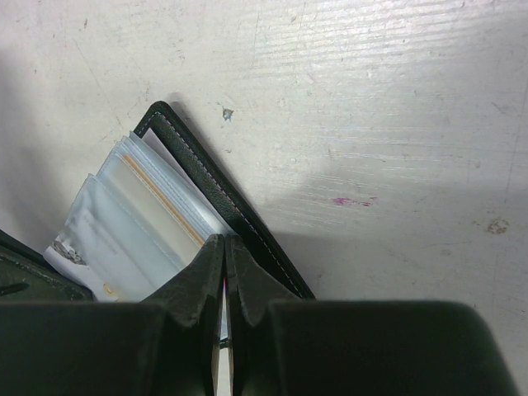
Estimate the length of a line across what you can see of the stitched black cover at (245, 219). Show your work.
Physical size ≈ 9.4 cm
Edge pixels: (146, 113), (306, 283)
Size in the image = √((306 - 146)² + (283 - 113)²) = 233 px
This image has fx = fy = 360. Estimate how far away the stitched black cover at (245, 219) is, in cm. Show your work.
Depth = focal length × physical size / size in the image = 360 × 9.4 / 233 = 14.5 cm
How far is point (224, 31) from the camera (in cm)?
12.7
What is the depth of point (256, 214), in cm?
14.3
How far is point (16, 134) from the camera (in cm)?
22.6
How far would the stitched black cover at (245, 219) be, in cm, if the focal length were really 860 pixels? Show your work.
Depth = focal length × physical size / size in the image = 860 × 9.4 / 233 = 34.7 cm
